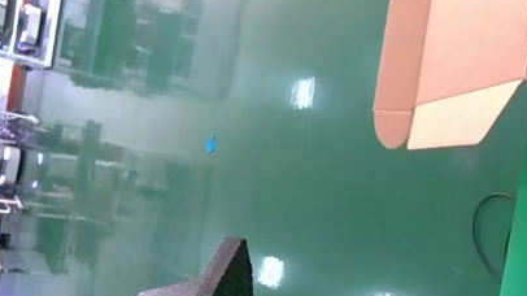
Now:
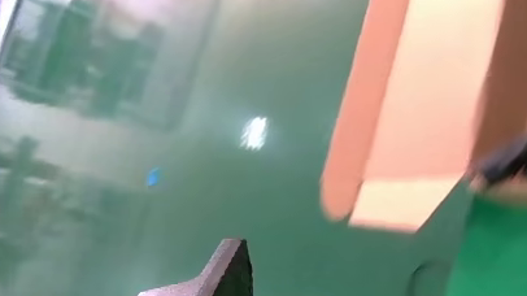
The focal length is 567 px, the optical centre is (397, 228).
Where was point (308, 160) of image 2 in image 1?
[358, 109]
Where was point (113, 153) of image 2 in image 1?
[171, 127]
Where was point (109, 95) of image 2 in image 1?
[160, 71]
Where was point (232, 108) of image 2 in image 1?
[279, 68]
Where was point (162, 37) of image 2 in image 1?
[202, 6]
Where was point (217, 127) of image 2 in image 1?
[266, 89]
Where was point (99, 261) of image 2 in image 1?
[171, 232]
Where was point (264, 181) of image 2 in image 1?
[317, 135]
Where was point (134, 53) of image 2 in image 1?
[178, 26]
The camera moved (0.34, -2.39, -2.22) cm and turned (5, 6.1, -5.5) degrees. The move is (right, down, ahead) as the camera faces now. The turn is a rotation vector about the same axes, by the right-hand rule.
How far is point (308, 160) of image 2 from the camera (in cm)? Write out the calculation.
In image 1: (358, 109)
Lens distortion: small
Corrected for the turn = (358, 109) rotated by (-5, -6.1, 5.5) degrees = (307, 153)
Parallax in y = 153 − 160 = -7 px, too small to triangulate
Depth ≈ 188.7 cm
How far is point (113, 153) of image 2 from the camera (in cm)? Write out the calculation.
In image 1: (171, 127)
Lens distortion: small
Corrected for the turn = (171, 127) rotated by (-5, -6.1, 5.5) degrees = (110, 149)
Parallax in y = 149 − 153 = -4 px, too small to triangulate
Depth ≈ 292.3 cm
